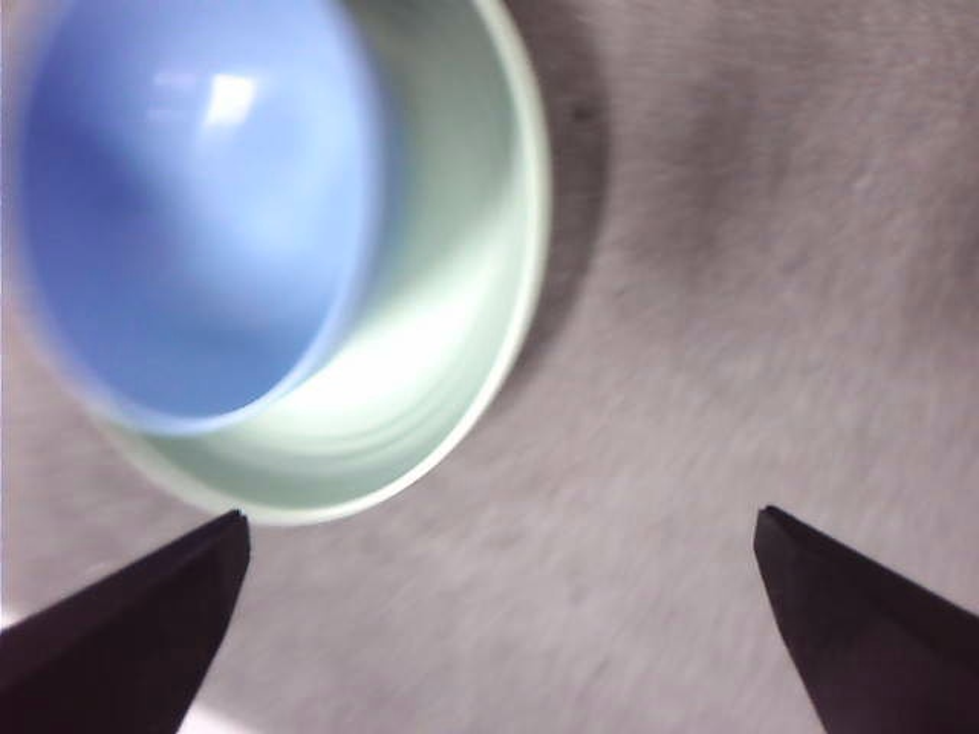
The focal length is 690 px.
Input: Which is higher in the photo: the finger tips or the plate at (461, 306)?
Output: the plate at (461, 306)
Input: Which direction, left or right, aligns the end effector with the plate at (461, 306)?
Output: left
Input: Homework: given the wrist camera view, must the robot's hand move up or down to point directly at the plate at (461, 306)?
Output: up
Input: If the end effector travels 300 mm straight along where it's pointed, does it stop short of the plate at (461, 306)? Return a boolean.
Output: false
